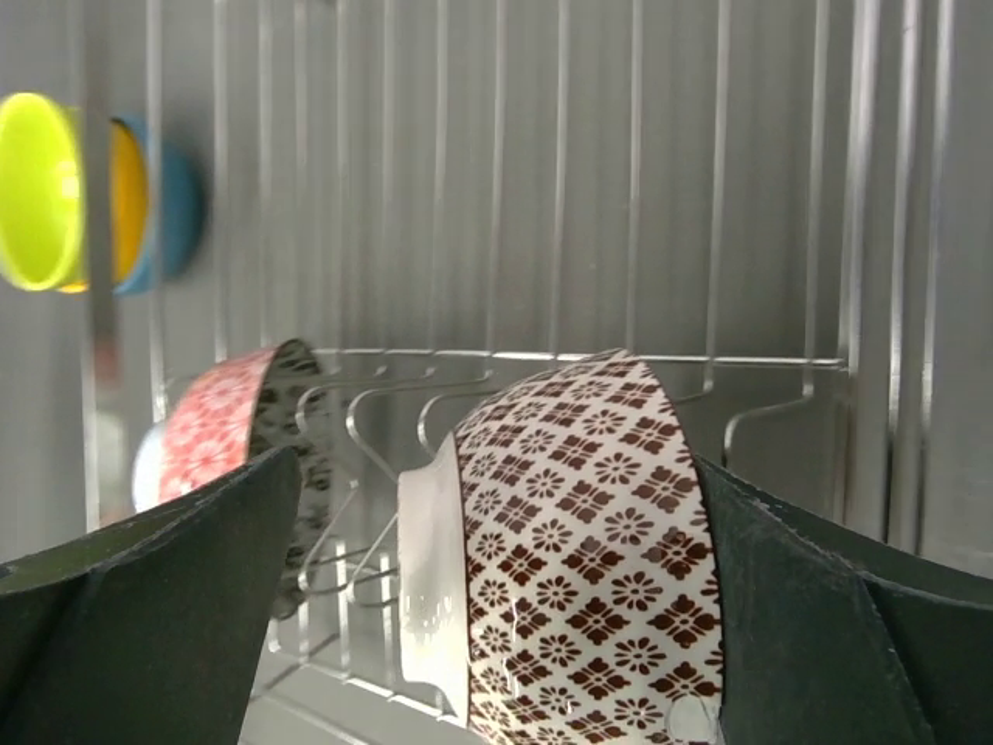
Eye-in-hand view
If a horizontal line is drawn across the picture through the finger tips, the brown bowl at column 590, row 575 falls below it.
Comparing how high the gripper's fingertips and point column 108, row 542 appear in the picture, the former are higher.
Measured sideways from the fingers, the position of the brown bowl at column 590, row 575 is 2 centimetres right.
